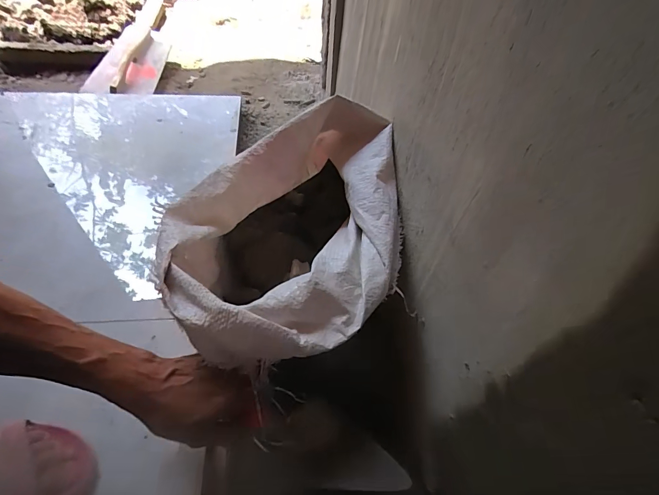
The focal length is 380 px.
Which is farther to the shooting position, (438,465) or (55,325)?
(438,465)

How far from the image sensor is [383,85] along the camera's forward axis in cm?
53.4

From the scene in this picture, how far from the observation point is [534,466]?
0.248 meters

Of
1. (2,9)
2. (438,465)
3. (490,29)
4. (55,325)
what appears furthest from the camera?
(2,9)

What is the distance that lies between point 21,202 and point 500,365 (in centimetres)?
83.9

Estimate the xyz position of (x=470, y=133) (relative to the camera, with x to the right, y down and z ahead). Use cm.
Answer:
(11.6, -9.4, 31.6)

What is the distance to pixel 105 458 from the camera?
453 millimetres

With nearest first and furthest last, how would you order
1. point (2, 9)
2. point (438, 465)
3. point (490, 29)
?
point (490, 29) → point (438, 465) → point (2, 9)

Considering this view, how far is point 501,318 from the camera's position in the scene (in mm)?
283

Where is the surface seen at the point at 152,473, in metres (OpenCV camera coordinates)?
(-0.209, 0.266, 0.451)

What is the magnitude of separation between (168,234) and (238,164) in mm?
121

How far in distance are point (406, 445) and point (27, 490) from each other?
426 millimetres

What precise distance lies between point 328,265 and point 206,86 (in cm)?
94.8

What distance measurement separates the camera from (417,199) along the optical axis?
1.466 ft

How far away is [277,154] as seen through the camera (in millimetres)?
485

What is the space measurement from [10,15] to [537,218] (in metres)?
1.603

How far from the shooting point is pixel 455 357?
0.376 m

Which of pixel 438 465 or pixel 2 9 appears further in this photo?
pixel 2 9

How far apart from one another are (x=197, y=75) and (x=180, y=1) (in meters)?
0.608

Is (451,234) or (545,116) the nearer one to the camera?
(545,116)

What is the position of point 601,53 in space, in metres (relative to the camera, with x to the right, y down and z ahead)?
(0.135, -0.096, 0.189)

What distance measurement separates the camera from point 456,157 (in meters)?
0.342

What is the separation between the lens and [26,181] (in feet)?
2.434
